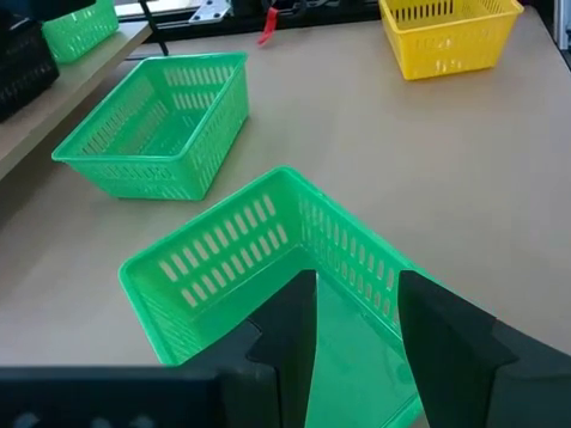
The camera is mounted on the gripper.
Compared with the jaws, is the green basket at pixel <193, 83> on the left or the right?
Left

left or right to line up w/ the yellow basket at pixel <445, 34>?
Right

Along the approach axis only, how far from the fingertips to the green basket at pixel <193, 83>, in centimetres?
32.2 centimetres

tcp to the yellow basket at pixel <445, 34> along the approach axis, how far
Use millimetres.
314 millimetres

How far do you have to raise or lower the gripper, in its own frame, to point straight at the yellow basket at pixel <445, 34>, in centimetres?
Up by 9.6 centimetres

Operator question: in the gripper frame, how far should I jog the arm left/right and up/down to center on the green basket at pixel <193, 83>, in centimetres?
Left by 14.4 centimetres and up by 5.1 centimetres

